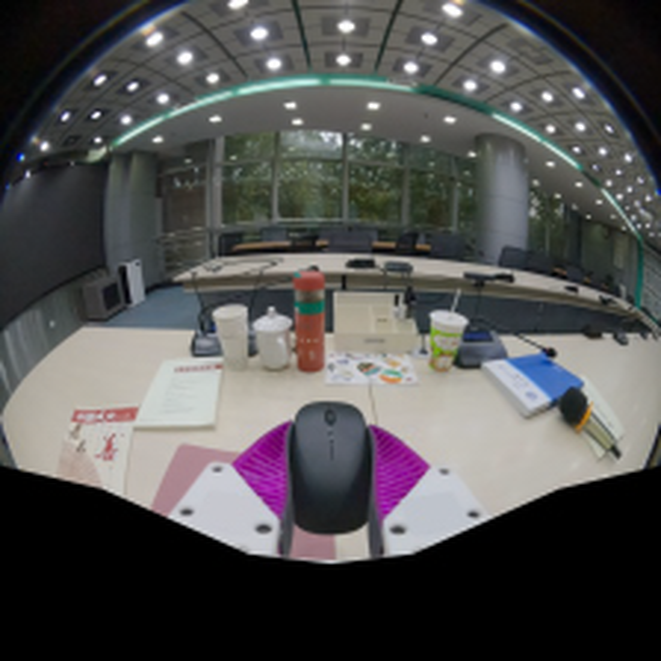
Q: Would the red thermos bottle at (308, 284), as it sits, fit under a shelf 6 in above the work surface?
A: no
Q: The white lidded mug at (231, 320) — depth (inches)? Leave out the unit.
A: 21.0
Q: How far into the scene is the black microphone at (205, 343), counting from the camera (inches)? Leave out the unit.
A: 25.3
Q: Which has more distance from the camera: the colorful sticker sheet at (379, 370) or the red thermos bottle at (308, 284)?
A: colorful sticker sheet
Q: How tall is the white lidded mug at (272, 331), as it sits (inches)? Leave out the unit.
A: 4.5
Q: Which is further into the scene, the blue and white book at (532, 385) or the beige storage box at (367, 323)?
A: beige storage box
